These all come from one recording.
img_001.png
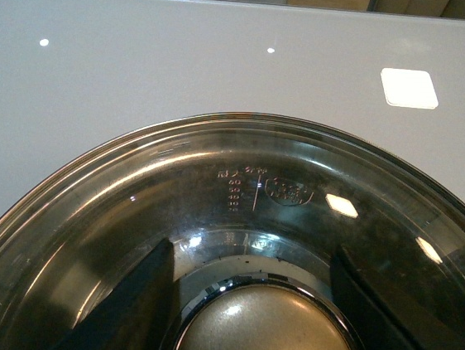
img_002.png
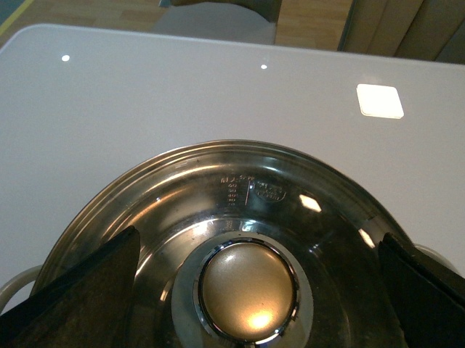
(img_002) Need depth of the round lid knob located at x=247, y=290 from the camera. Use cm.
10.8 centimetres.

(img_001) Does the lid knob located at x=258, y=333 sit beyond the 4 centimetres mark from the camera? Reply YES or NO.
YES.

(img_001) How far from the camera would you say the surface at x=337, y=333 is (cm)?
7.8 centimetres.

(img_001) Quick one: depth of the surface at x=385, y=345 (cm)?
6.9 centimetres.

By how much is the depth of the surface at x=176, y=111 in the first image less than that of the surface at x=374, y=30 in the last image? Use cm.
46.9 centimetres.

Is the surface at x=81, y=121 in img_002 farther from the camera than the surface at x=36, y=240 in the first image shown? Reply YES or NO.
YES.

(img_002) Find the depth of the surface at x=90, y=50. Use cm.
52.3 centimetres.

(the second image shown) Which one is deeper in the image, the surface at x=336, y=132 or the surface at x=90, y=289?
The surface at x=336, y=132.

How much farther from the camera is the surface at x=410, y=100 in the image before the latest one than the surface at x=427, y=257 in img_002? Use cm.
33.0 centimetres.

